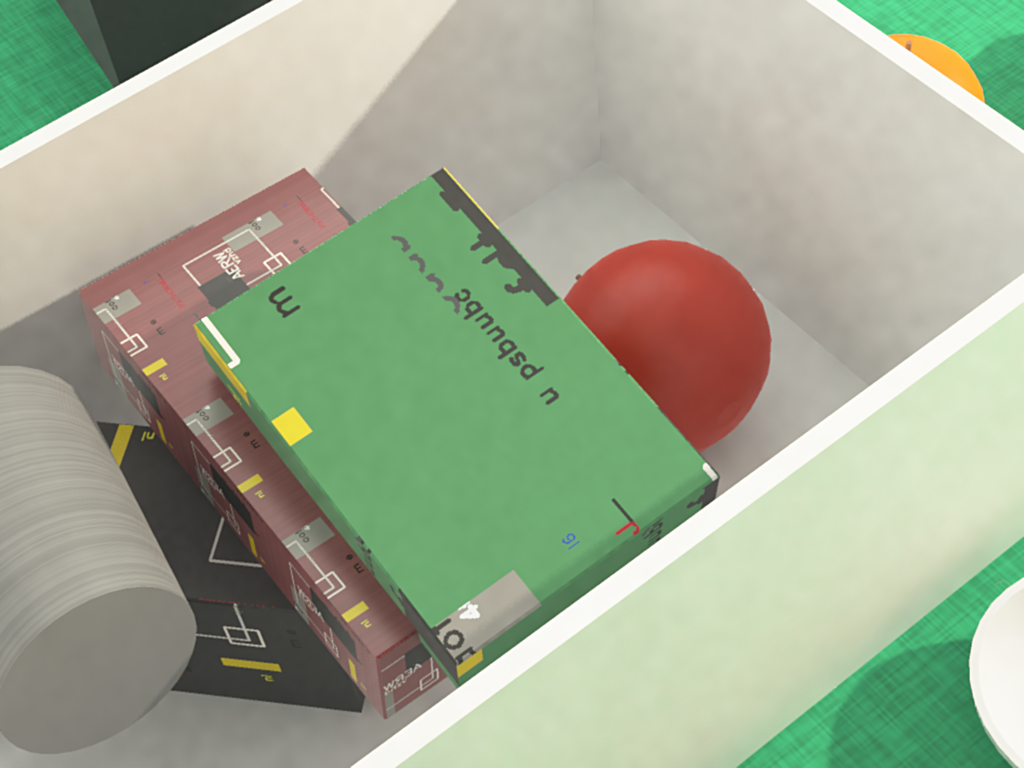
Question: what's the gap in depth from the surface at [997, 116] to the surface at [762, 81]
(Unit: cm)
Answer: 8.8 cm.

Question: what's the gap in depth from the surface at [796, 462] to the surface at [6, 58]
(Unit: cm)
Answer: 38.0 cm.

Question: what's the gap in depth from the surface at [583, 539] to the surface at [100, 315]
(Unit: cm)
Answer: 7.6 cm.

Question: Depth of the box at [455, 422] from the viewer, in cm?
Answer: 52.0 cm.

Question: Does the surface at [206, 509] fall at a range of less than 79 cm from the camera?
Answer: Yes.

